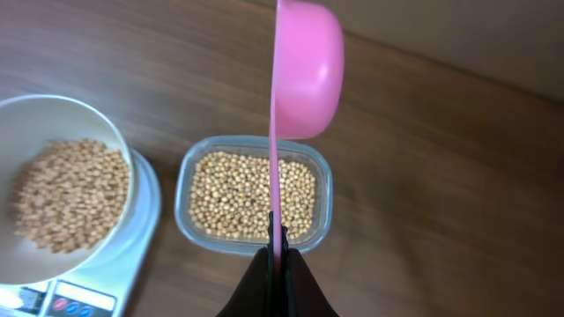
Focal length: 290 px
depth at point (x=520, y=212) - 15.5 in
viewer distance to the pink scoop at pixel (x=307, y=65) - 4.6 in
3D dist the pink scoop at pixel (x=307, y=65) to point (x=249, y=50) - 12.5 in
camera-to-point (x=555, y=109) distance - 17.0 in
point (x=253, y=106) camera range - 15.4 in
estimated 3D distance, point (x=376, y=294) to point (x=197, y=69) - 14.9 in
